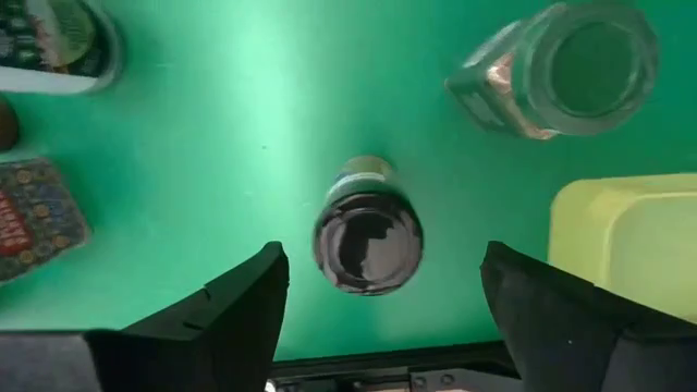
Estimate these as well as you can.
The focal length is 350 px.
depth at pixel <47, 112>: 22.6 cm
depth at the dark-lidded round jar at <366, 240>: 12.8 cm
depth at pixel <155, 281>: 25.1 cm
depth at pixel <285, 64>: 21.6 cm
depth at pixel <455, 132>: 22.4 cm
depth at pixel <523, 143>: 22.5 cm
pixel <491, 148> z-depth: 22.6 cm
